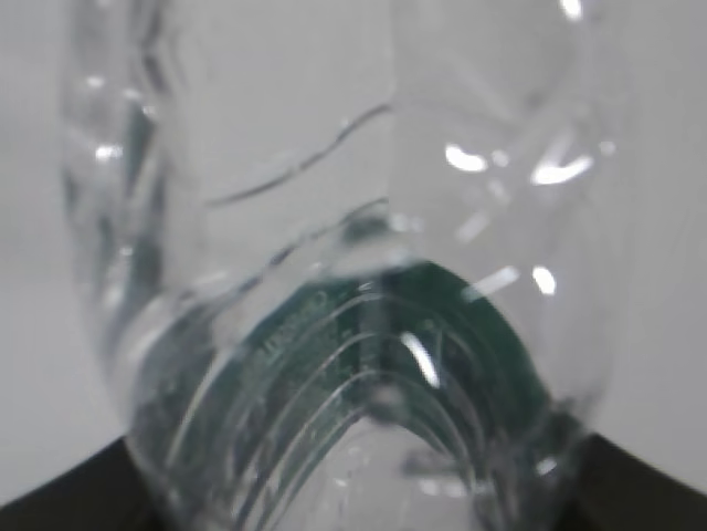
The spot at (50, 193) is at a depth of 34 cm.
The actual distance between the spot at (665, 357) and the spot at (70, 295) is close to 37 cm.
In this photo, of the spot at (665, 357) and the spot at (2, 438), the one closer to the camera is the spot at (665, 357).
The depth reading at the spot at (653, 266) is 29 cm.
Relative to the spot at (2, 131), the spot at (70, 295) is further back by 8 cm.
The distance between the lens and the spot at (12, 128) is 30 cm.
